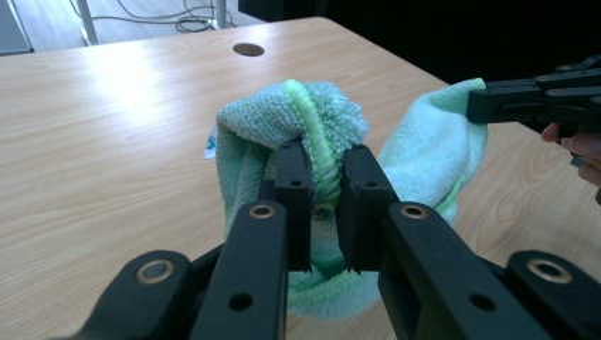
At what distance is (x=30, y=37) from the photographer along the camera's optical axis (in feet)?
4.96

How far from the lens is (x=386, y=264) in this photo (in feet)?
0.25

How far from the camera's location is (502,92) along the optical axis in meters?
0.21

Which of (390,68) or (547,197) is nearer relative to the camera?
(547,197)

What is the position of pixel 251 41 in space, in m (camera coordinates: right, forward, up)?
(-0.081, 0.508, 0.213)

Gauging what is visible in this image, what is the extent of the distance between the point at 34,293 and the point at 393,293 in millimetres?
227

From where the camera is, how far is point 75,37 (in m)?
1.59

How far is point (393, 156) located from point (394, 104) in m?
0.28

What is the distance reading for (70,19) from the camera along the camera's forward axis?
1.72m

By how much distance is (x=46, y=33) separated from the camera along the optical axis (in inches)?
61.99

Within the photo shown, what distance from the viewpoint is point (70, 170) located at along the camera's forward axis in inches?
10.27

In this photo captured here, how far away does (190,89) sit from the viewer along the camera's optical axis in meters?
0.38

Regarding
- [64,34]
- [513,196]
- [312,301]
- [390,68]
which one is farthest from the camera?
[64,34]

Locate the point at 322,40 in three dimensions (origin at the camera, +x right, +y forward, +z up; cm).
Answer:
(4.0, 56.1, 23.8)

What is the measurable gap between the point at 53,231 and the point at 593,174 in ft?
1.30

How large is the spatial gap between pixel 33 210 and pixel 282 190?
0.816 feet
